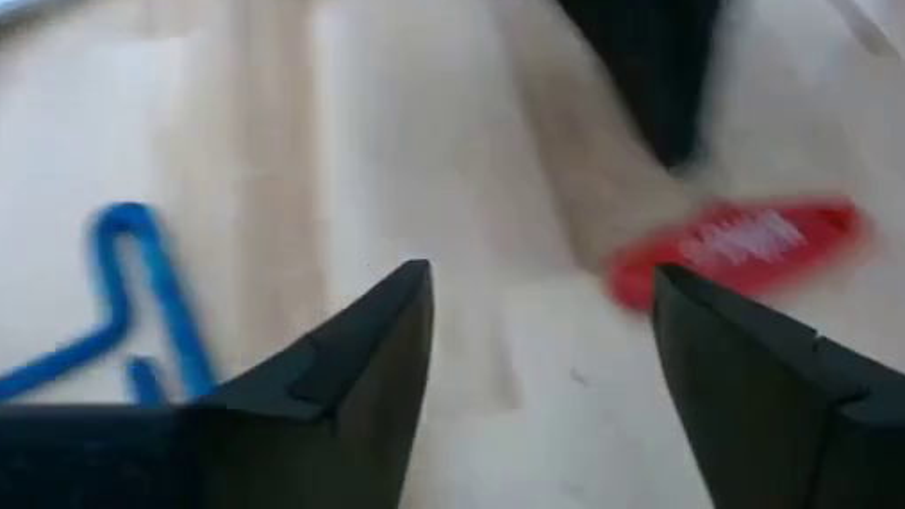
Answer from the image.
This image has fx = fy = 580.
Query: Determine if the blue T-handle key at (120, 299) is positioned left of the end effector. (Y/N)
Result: Y.
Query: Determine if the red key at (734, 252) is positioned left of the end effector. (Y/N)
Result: N.
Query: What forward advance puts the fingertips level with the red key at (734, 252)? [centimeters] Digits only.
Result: 5.3
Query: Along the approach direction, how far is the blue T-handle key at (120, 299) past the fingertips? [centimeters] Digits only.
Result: 3.5
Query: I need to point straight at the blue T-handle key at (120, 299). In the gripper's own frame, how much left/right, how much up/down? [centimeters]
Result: left: 10.7 / down: 2.4
